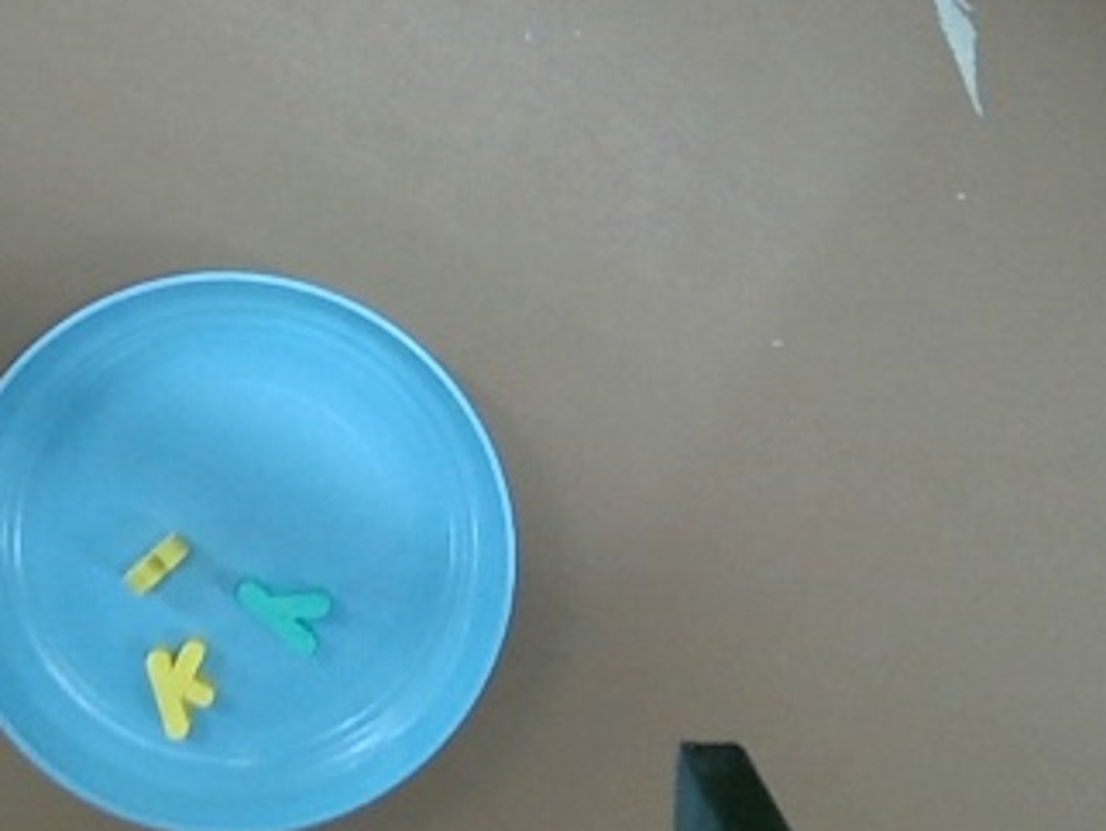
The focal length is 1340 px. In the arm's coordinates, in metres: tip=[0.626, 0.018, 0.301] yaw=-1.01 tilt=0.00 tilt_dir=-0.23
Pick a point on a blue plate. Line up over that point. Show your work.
Blue plate: at (235, 410)
Where the gripper would land: (342, 369)
Error right in the picture ~ -0.039 m
Error up in the picture ~ -0.013 m
Picture right, in the arm's axes = (cos(yaw), sin(yaw)) = (cos(-1.01), sin(-1.01)) = (0.532, -0.847)
Picture up, in the arm's axes = (-sin(yaw), cos(yaw)) = (0.847, 0.532)
Move = error right * picture right + error up * picture up = -0.039 * (0.532, -0.847) + (-0.013) * (0.847, 0.532) = (-0.032, 0.026) m
New position = tip + move = (0.626, 0.018) + (-0.032, 0.026) = (0.594, 0.044) m
Distance to move = sqrt((-0.032)**2 + 0.026**2) = 0.041 m
Already lined up (within 0.02 m)? 0.041 >= 0.02, so no
